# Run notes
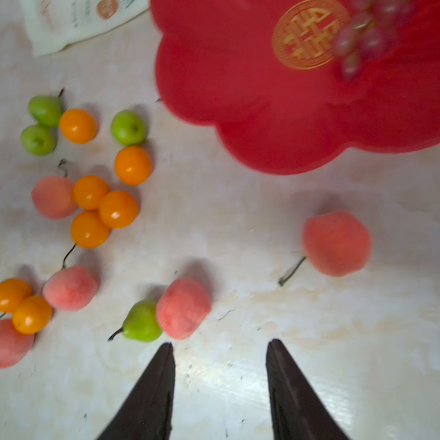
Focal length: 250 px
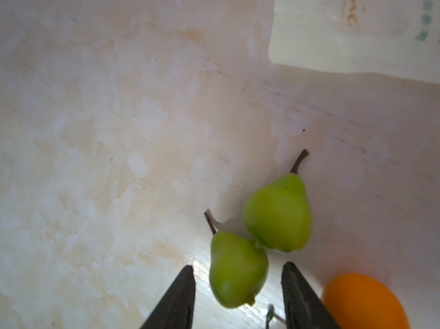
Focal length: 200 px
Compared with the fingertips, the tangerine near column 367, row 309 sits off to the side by 5.1 centimetres to the right.
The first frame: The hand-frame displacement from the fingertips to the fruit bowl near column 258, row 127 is 3.2 centimetres to the right, 5.5 centimetres up and 13.8 centimetres forward.
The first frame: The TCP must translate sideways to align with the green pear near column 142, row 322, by 6.1 centimetres to the left.
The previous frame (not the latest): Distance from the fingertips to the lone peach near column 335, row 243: 10.0 centimetres.
